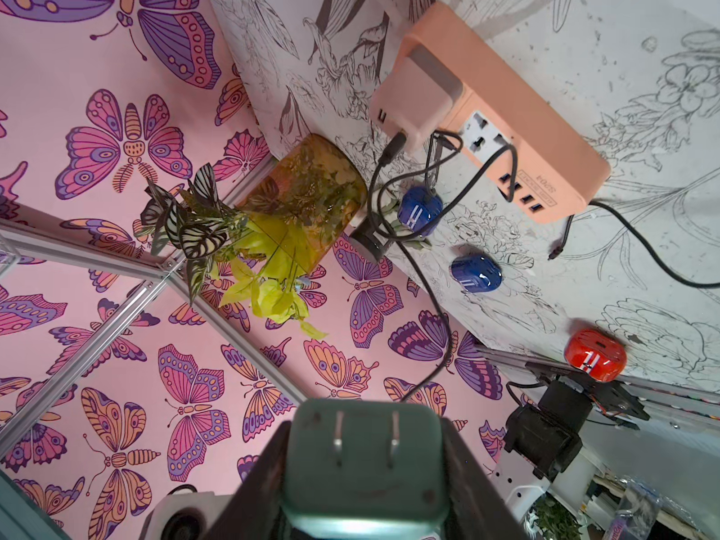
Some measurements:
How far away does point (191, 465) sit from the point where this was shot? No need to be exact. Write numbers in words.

Seventy-six centimetres

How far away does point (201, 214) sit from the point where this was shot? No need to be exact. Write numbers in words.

Forty centimetres

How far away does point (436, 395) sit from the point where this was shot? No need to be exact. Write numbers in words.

Eighty-one centimetres

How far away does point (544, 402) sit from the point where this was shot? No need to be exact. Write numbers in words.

Fifty-one centimetres

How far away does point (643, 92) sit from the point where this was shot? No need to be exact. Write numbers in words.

Fifteen centimetres

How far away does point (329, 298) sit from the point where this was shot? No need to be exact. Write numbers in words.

Eighty-two centimetres

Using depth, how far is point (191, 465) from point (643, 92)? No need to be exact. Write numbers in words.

Ninety-eight centimetres

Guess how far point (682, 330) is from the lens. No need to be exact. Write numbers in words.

Twenty-six centimetres

